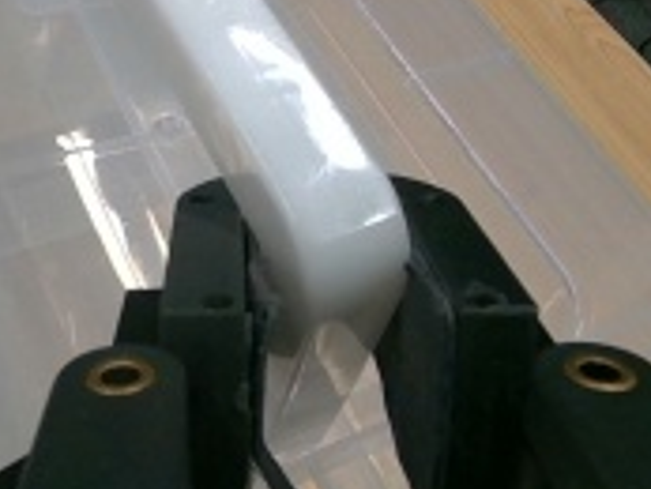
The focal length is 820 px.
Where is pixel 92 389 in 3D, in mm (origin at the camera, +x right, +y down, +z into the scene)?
(-20, 12, 69)

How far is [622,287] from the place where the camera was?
379 millimetres

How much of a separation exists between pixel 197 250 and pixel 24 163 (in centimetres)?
22.0

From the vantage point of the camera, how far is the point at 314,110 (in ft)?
0.311

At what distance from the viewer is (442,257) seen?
0.089 metres

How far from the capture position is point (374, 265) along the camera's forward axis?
90mm

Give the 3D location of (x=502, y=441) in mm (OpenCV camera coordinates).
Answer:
(17, 19, 81)

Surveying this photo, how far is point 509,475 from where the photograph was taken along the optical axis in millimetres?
83

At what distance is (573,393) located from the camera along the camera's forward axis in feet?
0.239

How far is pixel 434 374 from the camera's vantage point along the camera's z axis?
83 mm

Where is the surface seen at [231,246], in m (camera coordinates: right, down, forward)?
(-0.010, 0.000, 0.089)

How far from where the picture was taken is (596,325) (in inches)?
14.33

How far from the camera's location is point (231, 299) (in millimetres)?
79

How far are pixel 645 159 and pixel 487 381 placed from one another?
0.389 m

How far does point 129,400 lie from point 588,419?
0.038 meters
